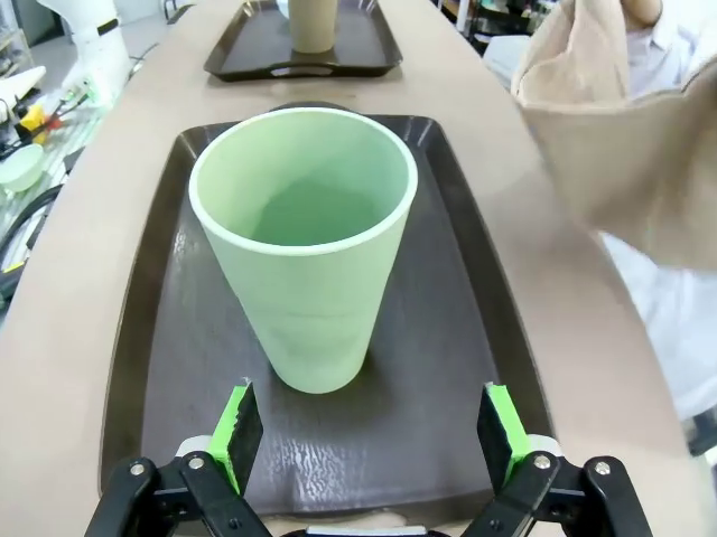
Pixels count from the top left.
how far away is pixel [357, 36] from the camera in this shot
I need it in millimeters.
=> About 610 mm from the camera.
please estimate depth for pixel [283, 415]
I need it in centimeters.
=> Roughly 25.0 cm.
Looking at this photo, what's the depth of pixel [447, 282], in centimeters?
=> I'd estimate 31.8 cm.
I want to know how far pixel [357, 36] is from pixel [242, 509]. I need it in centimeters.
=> Around 70.6 cm, point to point.
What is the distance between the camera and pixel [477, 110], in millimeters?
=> Depth: 484 mm.
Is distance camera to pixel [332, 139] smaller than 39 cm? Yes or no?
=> yes
